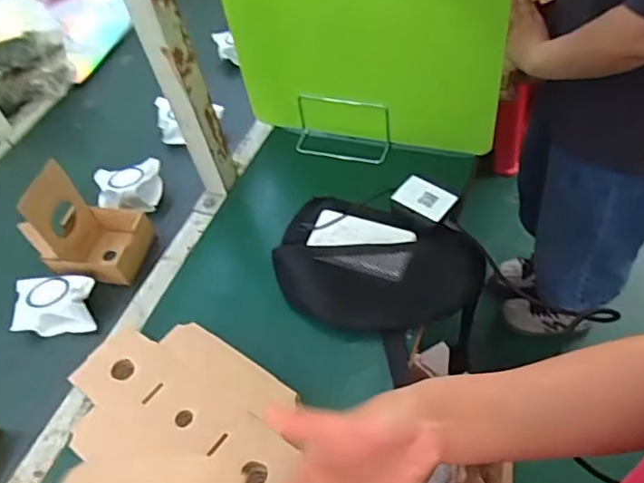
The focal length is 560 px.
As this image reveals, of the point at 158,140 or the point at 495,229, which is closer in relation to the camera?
the point at 158,140

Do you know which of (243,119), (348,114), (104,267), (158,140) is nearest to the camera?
(104,267)

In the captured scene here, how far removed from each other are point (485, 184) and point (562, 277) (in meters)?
0.80

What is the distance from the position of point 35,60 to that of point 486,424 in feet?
3.45

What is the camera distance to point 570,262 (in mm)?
1066

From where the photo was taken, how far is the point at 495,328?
1467 mm

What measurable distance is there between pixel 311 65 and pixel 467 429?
2.002ft

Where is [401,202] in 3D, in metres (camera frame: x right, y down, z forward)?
(0.113, -0.053, 0.775)

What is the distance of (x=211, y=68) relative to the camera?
1.15 meters

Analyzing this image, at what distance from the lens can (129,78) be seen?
1.11m

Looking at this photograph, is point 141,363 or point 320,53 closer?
point 141,363

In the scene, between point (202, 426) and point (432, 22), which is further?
point (432, 22)

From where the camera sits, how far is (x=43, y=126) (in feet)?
3.65

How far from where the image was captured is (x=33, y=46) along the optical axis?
42.56 inches

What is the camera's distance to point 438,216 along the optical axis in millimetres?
756

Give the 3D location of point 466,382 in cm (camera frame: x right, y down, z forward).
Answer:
(10.8, 10.5, 40.5)

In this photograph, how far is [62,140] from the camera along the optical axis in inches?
42.68

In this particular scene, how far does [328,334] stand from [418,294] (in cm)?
13.1

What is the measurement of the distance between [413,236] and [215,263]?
0.29 m

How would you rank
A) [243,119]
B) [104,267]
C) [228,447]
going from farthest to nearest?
[243,119] → [104,267] → [228,447]

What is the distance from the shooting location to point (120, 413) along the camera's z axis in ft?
2.13

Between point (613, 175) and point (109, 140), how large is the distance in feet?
2.94

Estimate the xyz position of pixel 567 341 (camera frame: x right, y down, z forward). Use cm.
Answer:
(64.9, 26.3, 141.5)
